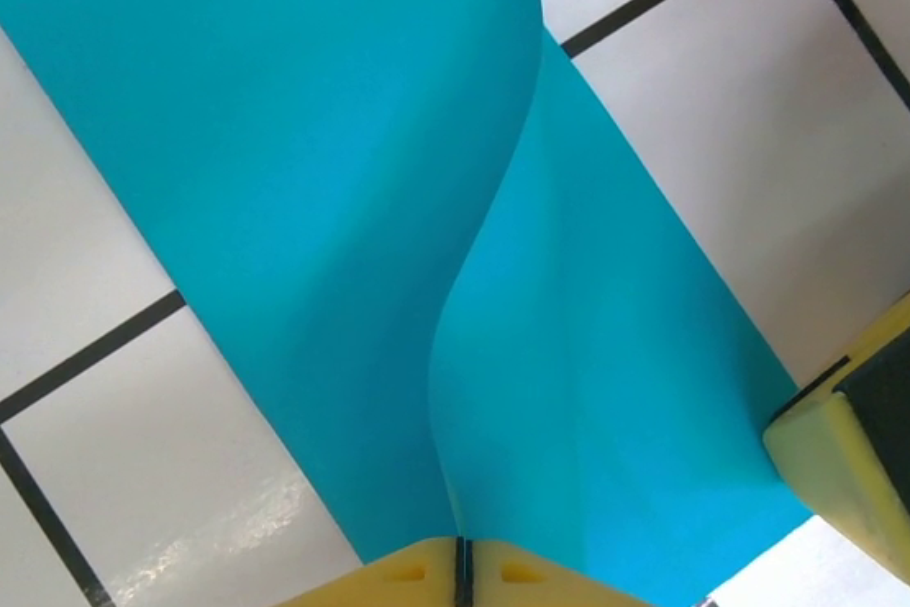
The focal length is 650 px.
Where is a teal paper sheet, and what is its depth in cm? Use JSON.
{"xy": [432, 258], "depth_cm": 13.3}
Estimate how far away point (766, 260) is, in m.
0.14
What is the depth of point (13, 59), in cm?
13.2
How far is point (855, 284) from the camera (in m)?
0.14
